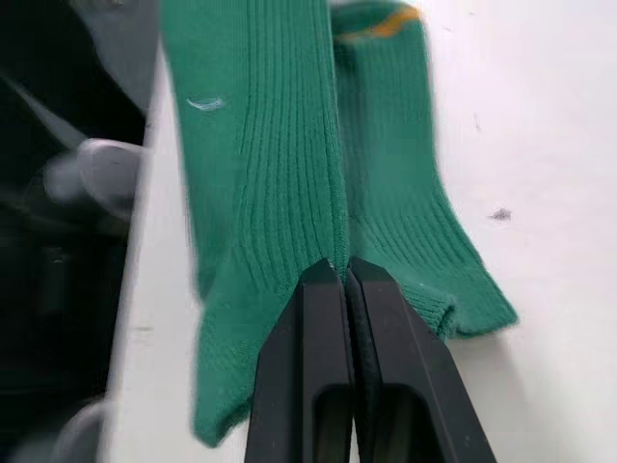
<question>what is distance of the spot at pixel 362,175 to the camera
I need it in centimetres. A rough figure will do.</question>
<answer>15 centimetres</answer>
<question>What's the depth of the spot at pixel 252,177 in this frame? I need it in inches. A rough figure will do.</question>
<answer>5 inches</answer>
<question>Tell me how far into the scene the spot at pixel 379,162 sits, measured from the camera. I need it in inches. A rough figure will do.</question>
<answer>6 inches</answer>
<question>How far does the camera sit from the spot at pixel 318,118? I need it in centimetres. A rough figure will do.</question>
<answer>13 centimetres</answer>
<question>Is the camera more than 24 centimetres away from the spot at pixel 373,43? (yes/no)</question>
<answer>no</answer>
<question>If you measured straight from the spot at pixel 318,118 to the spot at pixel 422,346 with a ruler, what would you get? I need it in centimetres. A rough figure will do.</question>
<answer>9 centimetres</answer>
